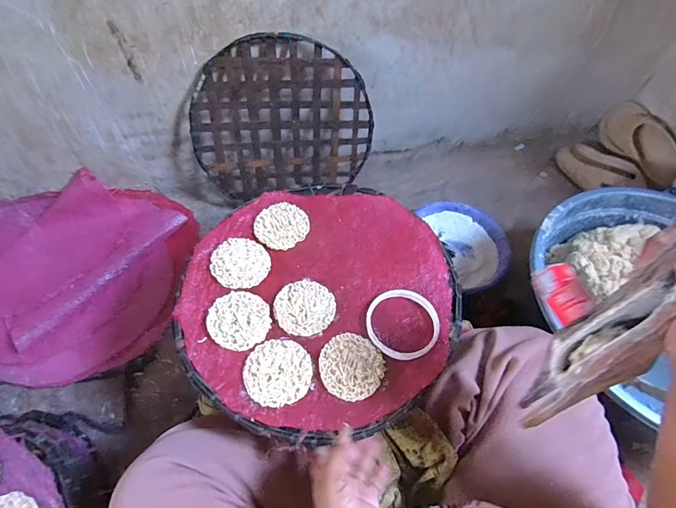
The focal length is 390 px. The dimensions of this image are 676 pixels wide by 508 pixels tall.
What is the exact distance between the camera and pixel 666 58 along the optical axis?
84.7cm

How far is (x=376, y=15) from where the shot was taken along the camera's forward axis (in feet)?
2.137

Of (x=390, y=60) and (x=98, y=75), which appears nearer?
(x=98, y=75)

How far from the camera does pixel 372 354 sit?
1.484 ft

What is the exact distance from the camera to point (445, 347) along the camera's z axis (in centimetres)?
45.8

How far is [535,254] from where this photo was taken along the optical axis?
591 millimetres

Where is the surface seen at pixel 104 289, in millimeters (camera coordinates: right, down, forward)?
(-425, 65, 701)

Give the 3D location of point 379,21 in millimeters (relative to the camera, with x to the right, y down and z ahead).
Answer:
(70, -398, 659)

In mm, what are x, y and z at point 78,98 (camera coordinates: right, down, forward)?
(-433, -260, 642)

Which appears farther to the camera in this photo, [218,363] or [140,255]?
[140,255]

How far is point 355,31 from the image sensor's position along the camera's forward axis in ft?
2.182

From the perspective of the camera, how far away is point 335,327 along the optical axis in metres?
0.481

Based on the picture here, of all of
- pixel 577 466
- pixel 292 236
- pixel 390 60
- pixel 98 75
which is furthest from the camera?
pixel 390 60

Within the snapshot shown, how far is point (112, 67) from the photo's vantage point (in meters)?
0.614

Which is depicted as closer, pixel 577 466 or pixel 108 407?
pixel 577 466

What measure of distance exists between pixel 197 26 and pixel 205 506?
64.5cm

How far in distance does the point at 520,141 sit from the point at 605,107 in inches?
8.50

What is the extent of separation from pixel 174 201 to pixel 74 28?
355 millimetres

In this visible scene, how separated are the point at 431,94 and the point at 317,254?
47.3 centimetres

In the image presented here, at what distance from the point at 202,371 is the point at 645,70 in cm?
110.1

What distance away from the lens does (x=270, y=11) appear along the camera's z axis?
60.5cm

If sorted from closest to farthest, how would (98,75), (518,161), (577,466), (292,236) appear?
1. (577,466)
2. (292,236)
3. (98,75)
4. (518,161)

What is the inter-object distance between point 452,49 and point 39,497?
0.945 m
